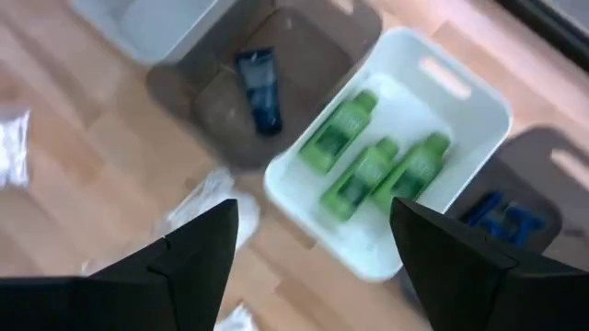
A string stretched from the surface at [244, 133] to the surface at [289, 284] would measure 174 mm.
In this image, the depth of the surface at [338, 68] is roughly 347 mm.
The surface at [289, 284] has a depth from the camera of 326 mm.
